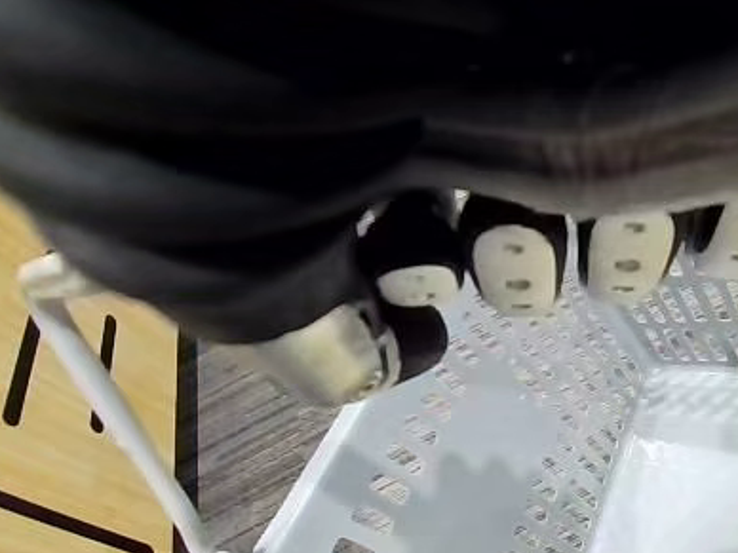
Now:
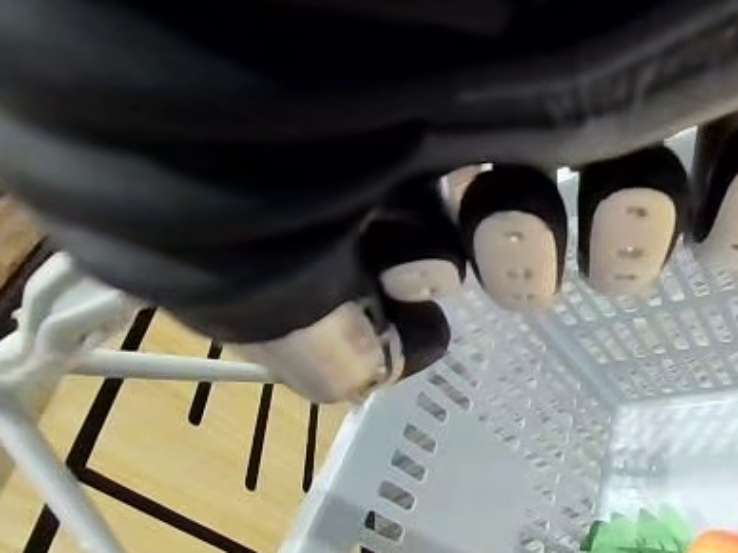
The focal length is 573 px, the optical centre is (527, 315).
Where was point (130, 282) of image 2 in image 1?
on the gripper
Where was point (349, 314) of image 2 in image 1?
on the gripper
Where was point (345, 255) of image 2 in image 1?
on the gripper
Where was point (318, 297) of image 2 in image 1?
on the gripper
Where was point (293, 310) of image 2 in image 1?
on the gripper
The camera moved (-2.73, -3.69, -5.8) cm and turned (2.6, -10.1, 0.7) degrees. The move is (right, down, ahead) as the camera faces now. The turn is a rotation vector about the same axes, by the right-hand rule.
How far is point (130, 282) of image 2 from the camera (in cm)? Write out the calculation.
Same point in image 1: it moves with the camera, so can't triangulate
Depth by eye: about 6.3 cm
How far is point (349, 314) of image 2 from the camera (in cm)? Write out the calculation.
Same point in image 1: it moves with the camera, so can't triangulate
Depth by eye: about 8.2 cm
